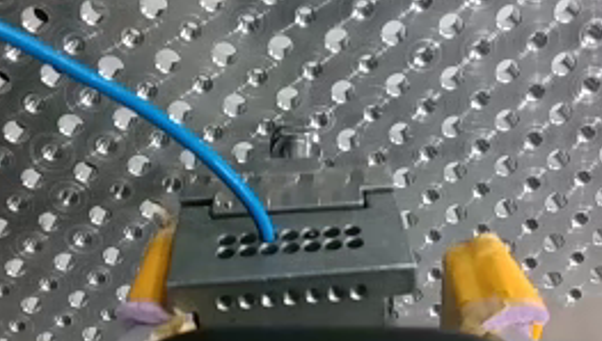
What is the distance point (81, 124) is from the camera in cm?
25.0

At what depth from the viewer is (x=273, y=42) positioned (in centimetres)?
23.5

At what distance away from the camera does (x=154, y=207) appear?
0.268 m

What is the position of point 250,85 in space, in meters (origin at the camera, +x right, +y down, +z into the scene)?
(-0.018, -0.030, 0.242)

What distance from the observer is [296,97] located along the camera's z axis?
0.245 metres

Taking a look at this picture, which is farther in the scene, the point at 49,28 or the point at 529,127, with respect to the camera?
the point at 529,127

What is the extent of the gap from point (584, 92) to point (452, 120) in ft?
0.157

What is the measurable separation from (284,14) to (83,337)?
0.166 metres

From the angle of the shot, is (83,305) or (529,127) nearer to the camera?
(529,127)

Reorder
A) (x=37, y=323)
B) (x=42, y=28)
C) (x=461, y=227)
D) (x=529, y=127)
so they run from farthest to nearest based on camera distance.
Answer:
(x=37, y=323), (x=461, y=227), (x=529, y=127), (x=42, y=28)

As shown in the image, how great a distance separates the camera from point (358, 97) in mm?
245

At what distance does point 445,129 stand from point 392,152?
0.021m

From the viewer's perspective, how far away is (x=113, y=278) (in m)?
0.283

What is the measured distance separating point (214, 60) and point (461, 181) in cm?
10.4

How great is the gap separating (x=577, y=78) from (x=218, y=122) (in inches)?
5.09

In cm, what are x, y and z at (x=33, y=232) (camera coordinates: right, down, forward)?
(-10.4, 2.4, 27.2)

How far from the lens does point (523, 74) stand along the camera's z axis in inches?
9.49

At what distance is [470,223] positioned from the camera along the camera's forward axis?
272 mm

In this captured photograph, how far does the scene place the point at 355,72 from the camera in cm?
24.0

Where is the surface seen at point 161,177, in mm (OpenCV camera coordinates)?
(-52, 3, 260)

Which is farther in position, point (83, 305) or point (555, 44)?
point (83, 305)

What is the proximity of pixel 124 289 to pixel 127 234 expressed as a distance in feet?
0.090

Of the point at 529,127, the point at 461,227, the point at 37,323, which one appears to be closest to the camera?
the point at 529,127
